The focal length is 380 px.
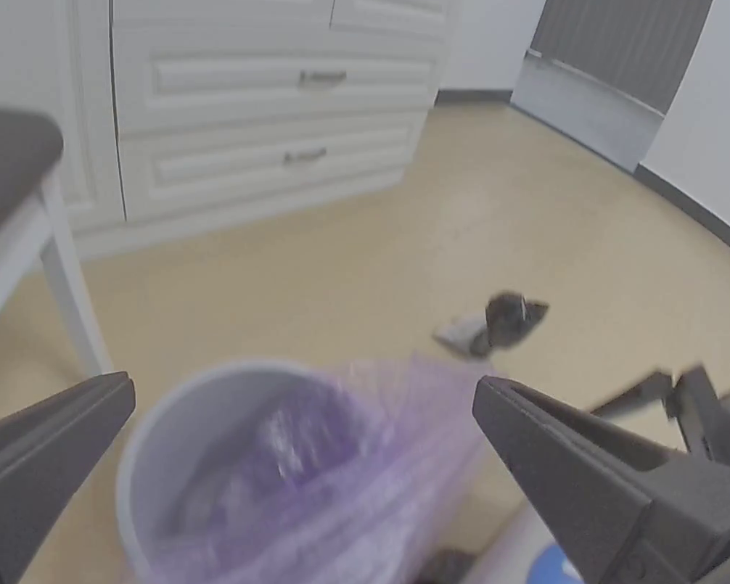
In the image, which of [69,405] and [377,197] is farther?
[377,197]

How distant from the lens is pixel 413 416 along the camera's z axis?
346mm

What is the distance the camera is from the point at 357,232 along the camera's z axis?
91.9 cm

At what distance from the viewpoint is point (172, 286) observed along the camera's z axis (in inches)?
25.82

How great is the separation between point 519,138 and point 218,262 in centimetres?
170.1

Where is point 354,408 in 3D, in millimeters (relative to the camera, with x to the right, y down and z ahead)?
(-8, 106, 346)

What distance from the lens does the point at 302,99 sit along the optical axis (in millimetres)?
667

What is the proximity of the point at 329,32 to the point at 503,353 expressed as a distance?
719 millimetres

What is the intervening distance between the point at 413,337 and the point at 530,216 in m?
0.731

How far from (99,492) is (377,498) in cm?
37.5

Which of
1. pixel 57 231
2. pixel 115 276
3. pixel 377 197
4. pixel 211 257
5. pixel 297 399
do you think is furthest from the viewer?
pixel 377 197

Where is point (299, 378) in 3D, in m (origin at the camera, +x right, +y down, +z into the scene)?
(-0.060, 0.083, 0.359)

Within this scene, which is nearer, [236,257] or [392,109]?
[236,257]

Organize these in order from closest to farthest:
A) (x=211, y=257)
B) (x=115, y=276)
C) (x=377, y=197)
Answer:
(x=115, y=276) → (x=211, y=257) → (x=377, y=197)

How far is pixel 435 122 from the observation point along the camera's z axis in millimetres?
1635

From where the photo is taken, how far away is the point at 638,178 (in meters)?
1.847

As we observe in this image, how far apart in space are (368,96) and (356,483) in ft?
2.472

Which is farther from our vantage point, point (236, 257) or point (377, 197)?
point (377, 197)

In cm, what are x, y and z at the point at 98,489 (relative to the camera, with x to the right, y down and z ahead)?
(-32.9, 28.2, 40.5)

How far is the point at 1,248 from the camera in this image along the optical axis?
0.178 metres

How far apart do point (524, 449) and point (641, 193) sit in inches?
87.79

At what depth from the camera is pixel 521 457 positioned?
0.276 ft

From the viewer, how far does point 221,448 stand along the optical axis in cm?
37.6
